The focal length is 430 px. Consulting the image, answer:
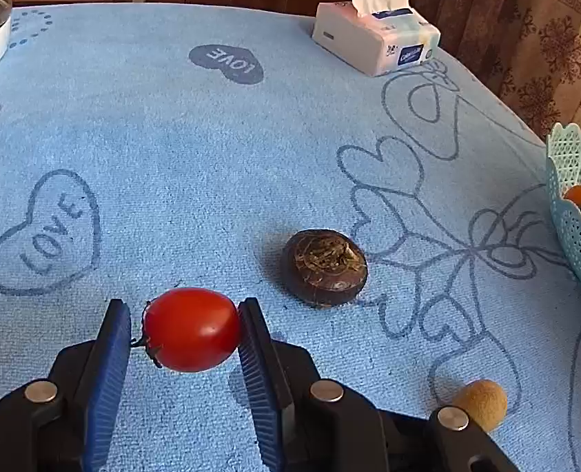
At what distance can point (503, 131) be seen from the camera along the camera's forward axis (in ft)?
1.30

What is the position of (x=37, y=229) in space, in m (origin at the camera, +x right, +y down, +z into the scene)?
(-0.126, -0.002, 0.186)

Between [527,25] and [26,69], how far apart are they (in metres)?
1.03

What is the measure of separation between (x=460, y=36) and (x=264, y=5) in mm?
636

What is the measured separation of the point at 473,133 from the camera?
37.3 cm

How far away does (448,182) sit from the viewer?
30.7 cm

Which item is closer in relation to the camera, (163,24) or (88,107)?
(88,107)

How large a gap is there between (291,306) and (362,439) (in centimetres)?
13.2

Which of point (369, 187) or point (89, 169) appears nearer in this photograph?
point (89, 169)

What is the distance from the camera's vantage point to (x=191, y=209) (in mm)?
225

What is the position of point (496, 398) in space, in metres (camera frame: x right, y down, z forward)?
(0.099, 0.074, 0.170)

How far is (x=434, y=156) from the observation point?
1.064ft

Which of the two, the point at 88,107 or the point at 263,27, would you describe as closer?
the point at 88,107

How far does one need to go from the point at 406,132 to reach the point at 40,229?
11.07 inches

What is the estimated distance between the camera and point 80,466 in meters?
0.06

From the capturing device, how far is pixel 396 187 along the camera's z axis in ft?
0.93

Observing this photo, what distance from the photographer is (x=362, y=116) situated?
33.5 cm
